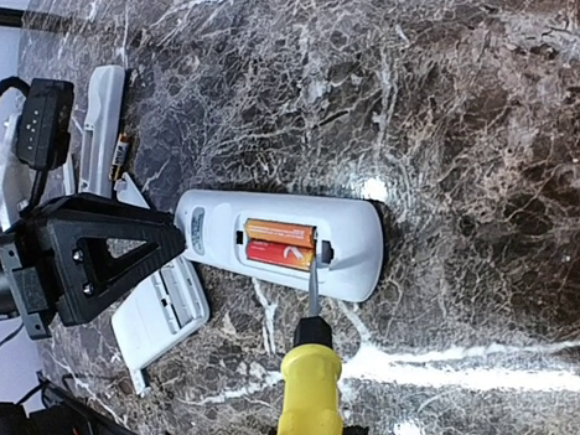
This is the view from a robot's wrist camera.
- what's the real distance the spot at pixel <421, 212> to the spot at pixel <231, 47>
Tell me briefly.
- That's roughly 158 millimeters.
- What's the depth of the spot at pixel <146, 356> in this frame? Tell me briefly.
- Depth: 308 millimeters.
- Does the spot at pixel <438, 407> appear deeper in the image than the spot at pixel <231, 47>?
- No.
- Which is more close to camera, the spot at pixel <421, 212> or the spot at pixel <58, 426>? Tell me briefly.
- It's the spot at pixel <421, 212>.
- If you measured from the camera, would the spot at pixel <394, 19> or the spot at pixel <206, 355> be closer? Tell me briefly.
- the spot at pixel <394, 19>
